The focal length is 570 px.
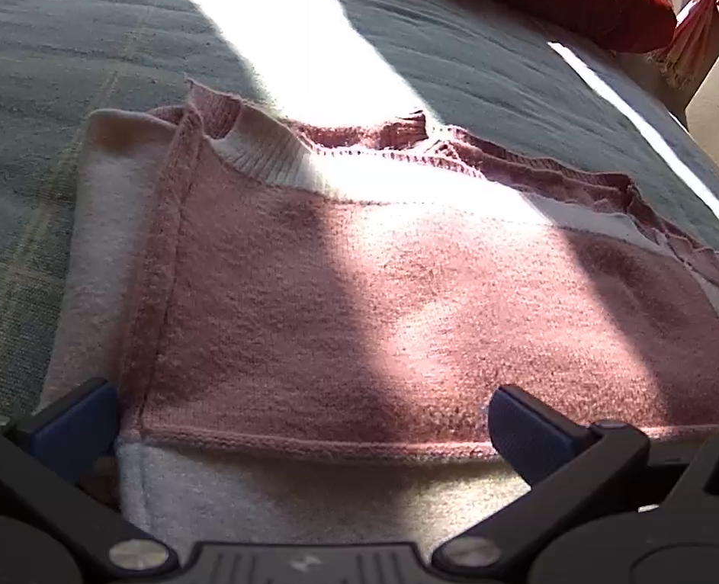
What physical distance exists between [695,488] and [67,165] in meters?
0.236

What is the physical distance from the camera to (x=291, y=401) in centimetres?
16.2

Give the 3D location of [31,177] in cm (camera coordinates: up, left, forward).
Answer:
(4.5, 13.2, 19.8)

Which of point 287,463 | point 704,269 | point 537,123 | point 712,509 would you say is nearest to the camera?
point 712,509

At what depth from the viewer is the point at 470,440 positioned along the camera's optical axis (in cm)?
17.5

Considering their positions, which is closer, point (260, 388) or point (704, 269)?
point (260, 388)

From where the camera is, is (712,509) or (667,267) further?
(667,267)

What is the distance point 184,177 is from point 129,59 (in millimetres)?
135

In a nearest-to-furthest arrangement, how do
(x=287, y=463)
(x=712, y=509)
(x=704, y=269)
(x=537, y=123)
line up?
(x=712, y=509) → (x=287, y=463) → (x=704, y=269) → (x=537, y=123)

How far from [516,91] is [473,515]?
1.344 feet

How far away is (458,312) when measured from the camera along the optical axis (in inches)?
8.22

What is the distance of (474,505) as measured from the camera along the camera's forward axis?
0.164 metres

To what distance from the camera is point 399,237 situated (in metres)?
0.231

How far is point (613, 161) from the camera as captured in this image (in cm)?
44.9

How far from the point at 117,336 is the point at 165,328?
0.048ft

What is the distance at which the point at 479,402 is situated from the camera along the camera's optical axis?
183 mm

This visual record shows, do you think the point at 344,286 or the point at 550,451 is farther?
the point at 344,286

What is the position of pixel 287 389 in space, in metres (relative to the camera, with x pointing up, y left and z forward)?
(-0.029, 0.021, 0.164)

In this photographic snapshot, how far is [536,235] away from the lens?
0.861ft

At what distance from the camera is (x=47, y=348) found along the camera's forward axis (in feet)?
0.505

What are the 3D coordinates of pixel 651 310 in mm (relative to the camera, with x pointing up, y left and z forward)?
(-12, -150, 264)

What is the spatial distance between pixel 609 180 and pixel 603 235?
12.1cm

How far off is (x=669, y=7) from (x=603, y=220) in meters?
0.845
